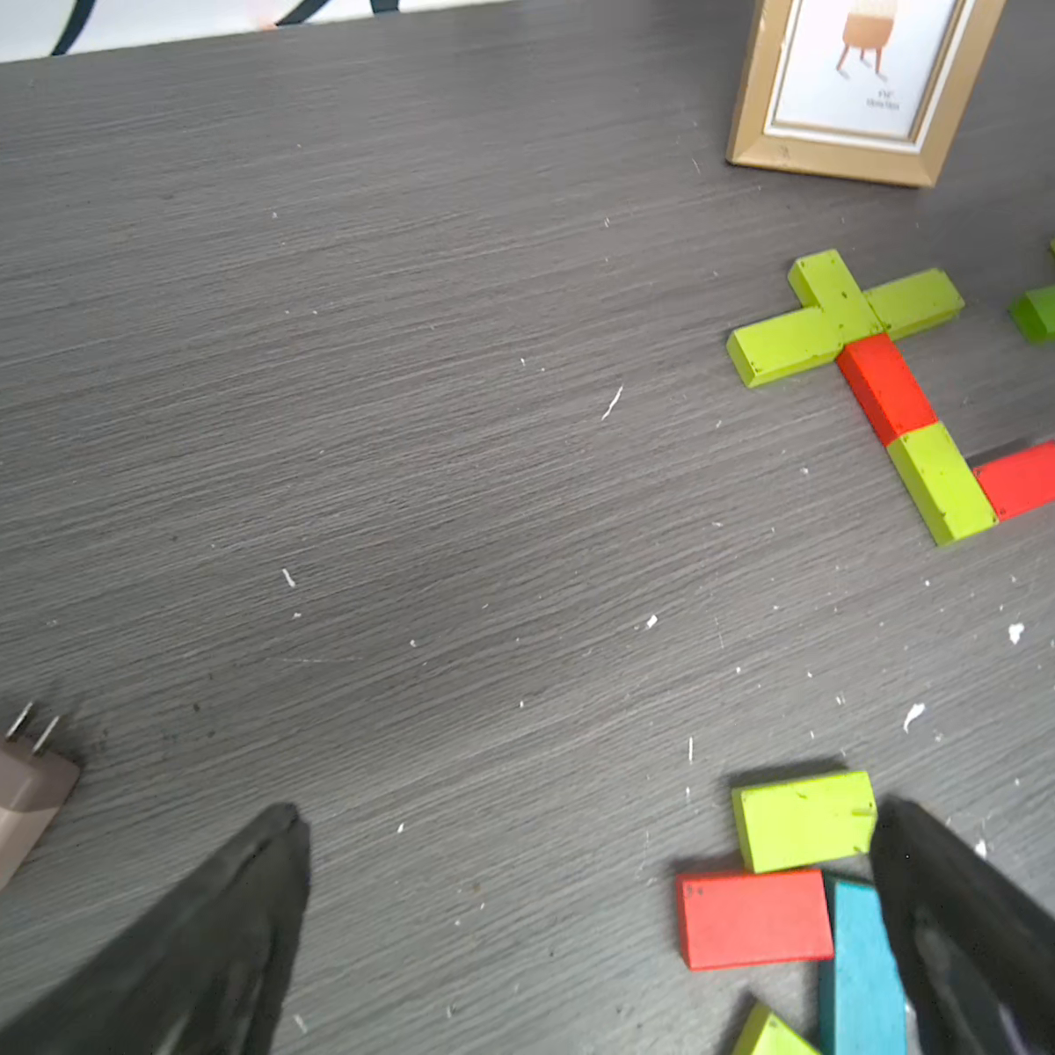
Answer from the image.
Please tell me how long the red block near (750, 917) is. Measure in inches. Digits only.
2.4
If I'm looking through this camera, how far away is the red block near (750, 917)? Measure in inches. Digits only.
9.4
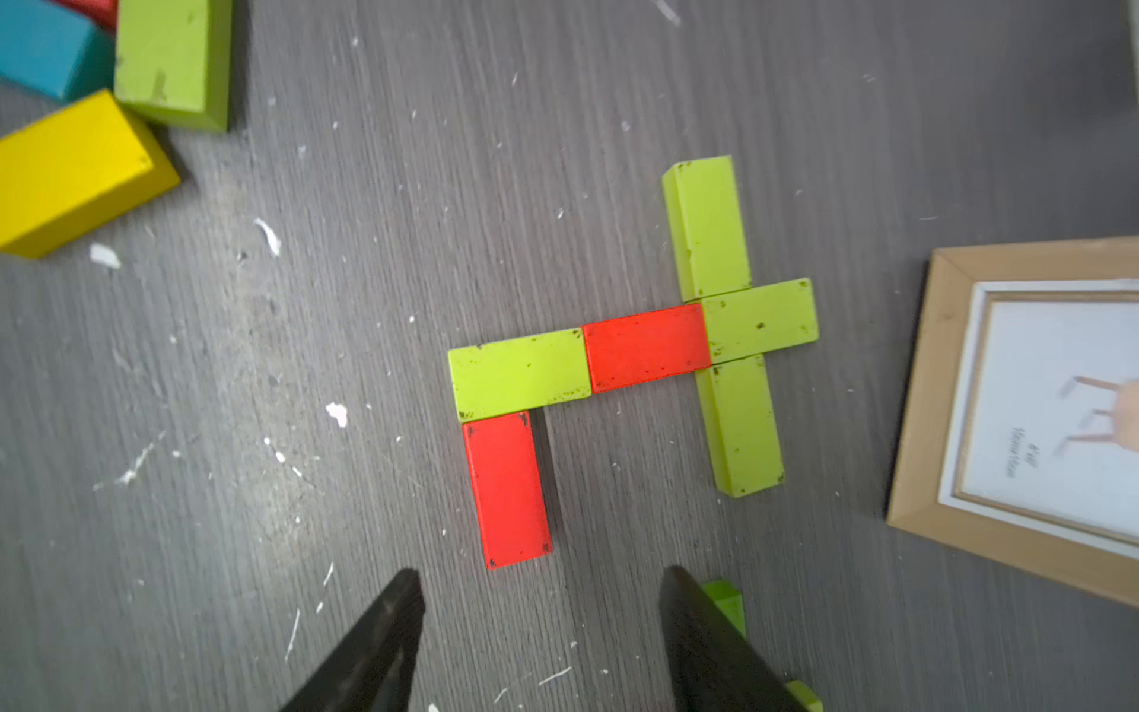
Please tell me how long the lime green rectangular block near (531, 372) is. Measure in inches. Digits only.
2.3
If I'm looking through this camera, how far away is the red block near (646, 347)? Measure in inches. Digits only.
7.1
